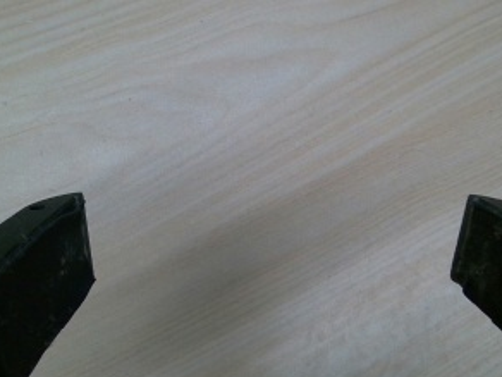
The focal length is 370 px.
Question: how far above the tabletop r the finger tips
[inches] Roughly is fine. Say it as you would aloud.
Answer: two inches

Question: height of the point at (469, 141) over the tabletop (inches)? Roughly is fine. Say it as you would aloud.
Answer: zero inches

